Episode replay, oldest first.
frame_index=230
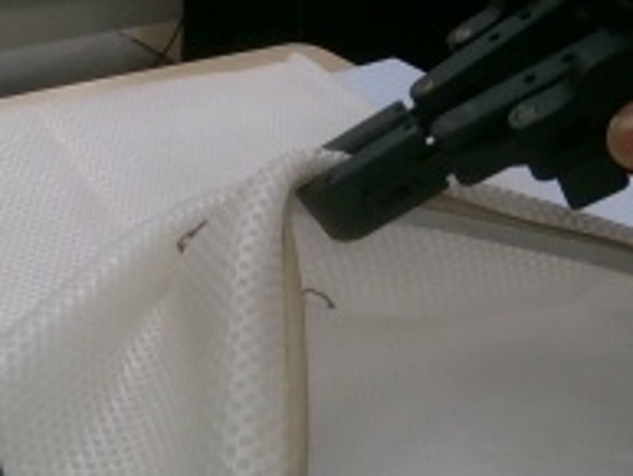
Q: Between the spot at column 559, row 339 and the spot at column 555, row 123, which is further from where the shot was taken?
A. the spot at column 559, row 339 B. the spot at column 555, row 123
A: A. the spot at column 559, row 339
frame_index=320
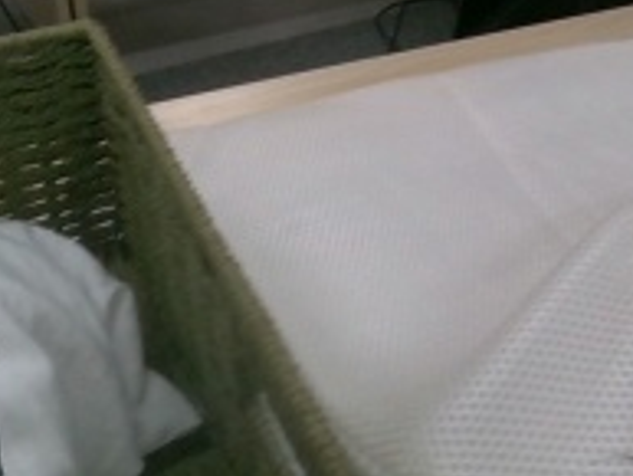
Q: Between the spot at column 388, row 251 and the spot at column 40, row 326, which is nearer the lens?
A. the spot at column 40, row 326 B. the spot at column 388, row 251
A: A. the spot at column 40, row 326
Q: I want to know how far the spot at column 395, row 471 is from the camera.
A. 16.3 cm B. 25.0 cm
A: B. 25.0 cm
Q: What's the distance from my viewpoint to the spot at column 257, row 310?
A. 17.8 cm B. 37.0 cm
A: A. 17.8 cm
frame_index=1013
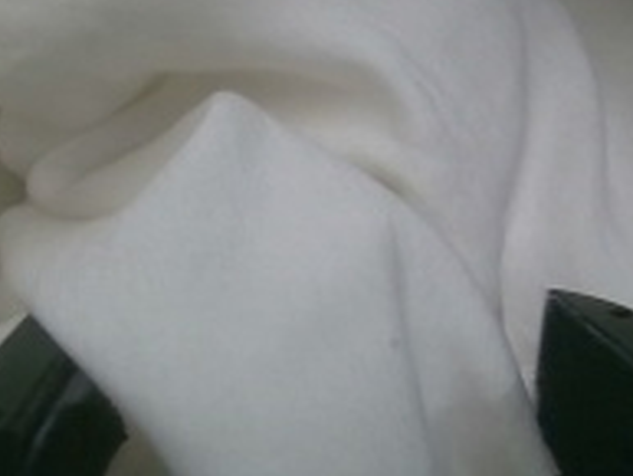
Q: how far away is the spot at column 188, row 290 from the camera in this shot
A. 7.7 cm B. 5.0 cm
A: A. 7.7 cm
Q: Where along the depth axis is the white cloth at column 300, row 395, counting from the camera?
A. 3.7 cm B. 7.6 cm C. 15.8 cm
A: B. 7.6 cm
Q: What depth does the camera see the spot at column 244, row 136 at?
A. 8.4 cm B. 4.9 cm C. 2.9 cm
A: A. 8.4 cm
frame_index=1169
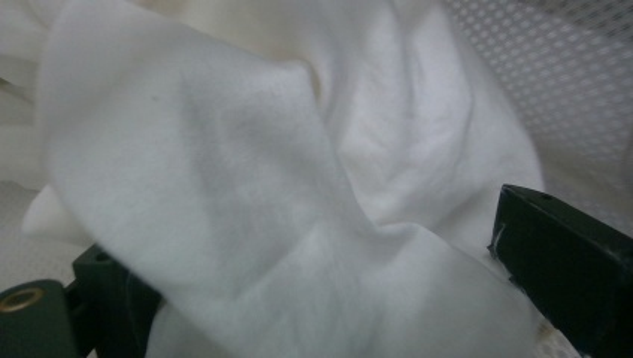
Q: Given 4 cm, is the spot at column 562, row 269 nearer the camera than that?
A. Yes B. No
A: B. No
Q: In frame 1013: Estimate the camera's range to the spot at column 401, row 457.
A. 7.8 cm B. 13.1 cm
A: A. 7.8 cm
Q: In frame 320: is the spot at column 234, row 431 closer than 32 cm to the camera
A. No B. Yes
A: B. Yes
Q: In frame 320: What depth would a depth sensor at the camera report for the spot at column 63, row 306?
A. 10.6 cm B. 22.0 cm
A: B. 22.0 cm
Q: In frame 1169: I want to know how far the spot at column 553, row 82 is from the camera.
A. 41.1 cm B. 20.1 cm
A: B. 20.1 cm
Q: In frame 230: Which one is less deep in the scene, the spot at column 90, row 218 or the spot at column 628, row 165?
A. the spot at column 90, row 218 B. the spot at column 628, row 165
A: B. the spot at column 628, row 165
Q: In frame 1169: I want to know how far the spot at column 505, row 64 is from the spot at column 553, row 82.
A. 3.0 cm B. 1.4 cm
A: A. 3.0 cm
